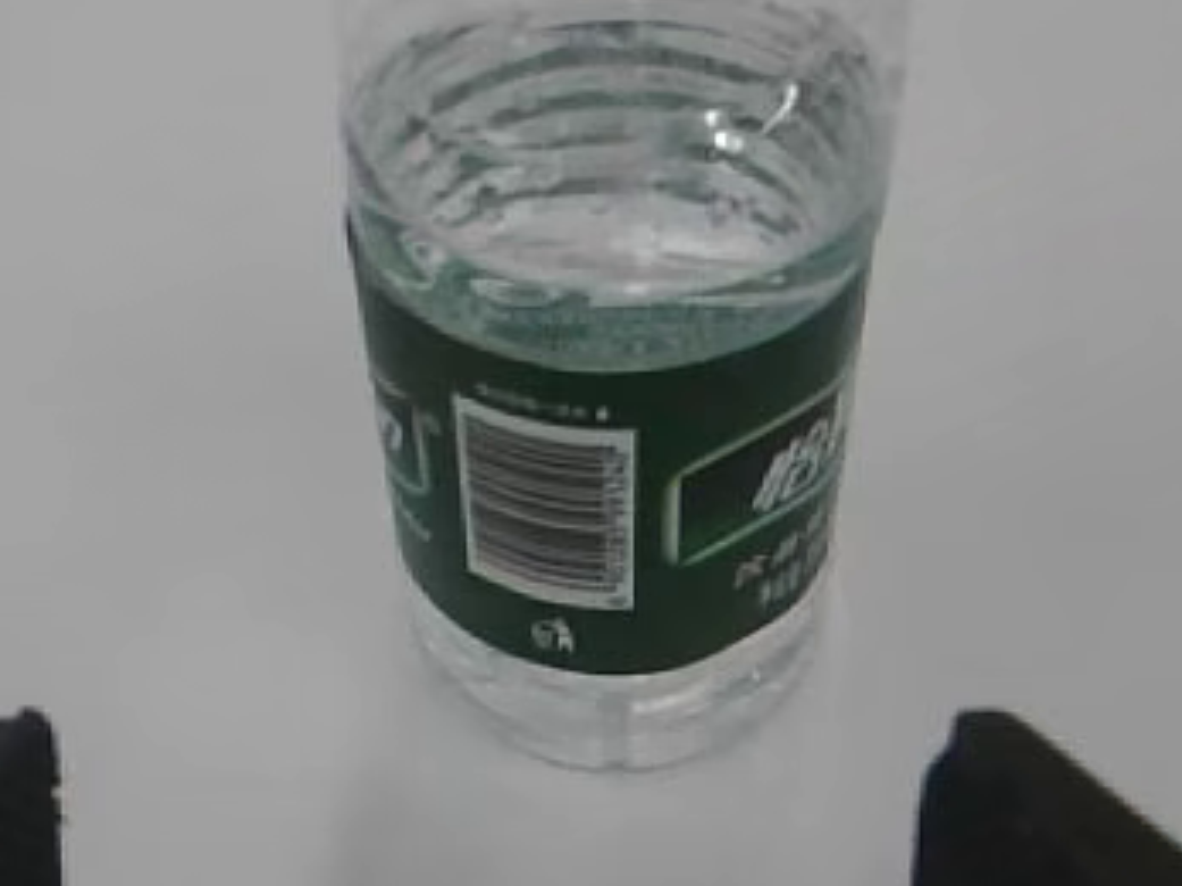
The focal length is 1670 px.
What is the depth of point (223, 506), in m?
0.27
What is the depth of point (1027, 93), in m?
0.34
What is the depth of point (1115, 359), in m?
0.28
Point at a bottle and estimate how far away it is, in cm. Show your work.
Location: (628, 461)
Edges: (349, 219), (880, 219)
Apparent size = 880 - 349 = 531 px
Physical size ≈ 5.7 cm
Depth = focal length · physical size / apparent size = 1670 · 5.7 / 531 = 17.9 cm
